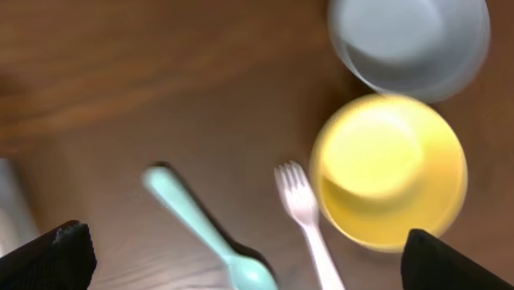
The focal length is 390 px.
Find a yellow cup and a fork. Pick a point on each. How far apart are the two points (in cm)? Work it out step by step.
Yellow cup: pixel (389, 166), depth ≈ 34.0 cm
Fork: pixel (297, 195), depth ≈ 34.3 cm
Offset across the image ≈ 8.6 cm
Depth offset = 34.3 − 34.0 = 0.3 cm
Distance = √(offset across the image² + depth offset²) = √(8.6² + 0.3²) = 8.6 cm
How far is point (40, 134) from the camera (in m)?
0.345
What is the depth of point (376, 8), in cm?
33.9
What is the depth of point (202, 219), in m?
0.340
